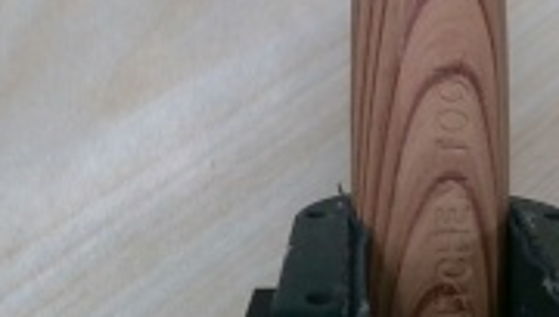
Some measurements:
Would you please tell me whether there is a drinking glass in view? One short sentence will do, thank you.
No, there is no drinking glass in view.
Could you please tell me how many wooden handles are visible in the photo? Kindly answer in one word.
One
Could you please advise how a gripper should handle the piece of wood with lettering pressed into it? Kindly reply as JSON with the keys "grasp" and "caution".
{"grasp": "Close the two jaws evenly on the left and right sides of the wood.", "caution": "Grip firmly enough to prevent slipping, but avoid squeezing so hard that the wood is dented."}
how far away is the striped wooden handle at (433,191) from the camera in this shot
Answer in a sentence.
The camera sees the striped wooden handle at (433,191) at a depth of 3.3 inches.
